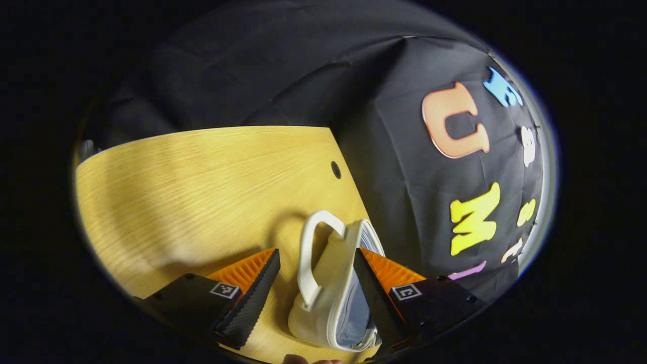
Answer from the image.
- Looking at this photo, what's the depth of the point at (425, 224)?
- 0.519 metres
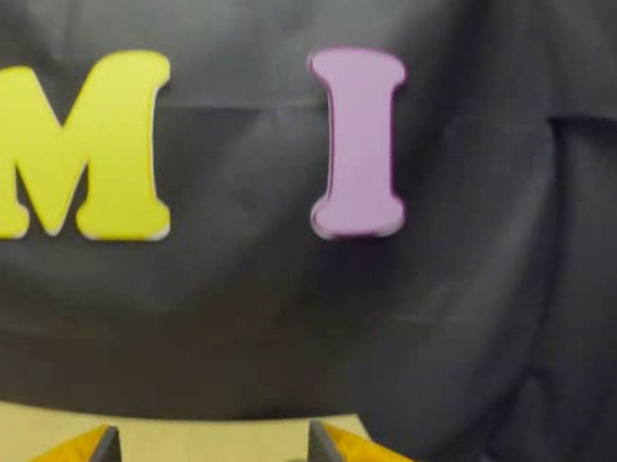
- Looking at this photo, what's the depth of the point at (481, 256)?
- 0.819 metres
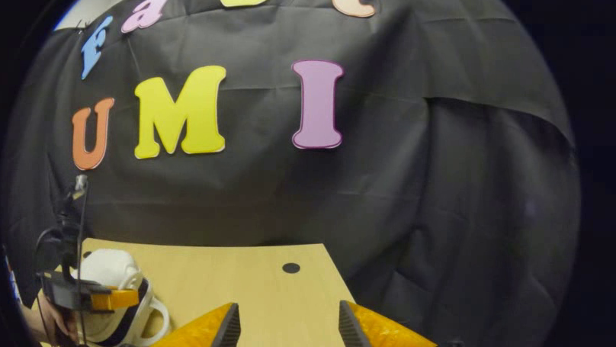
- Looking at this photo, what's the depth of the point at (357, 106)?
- 0.825 metres
